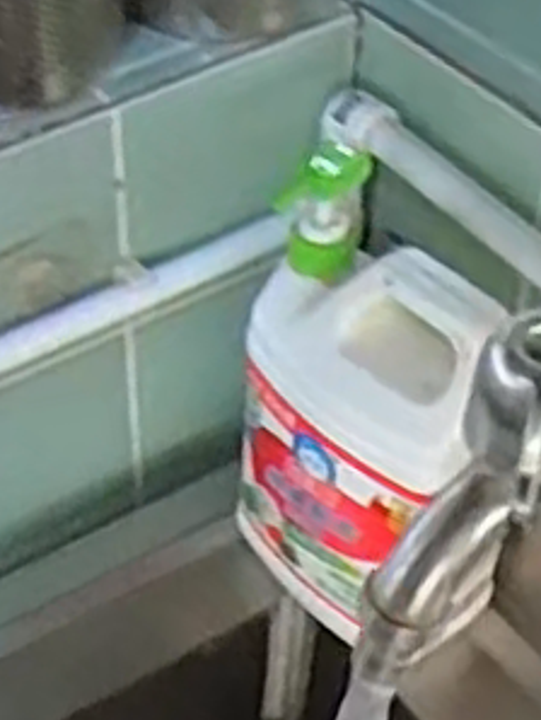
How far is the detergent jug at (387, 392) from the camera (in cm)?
67.4
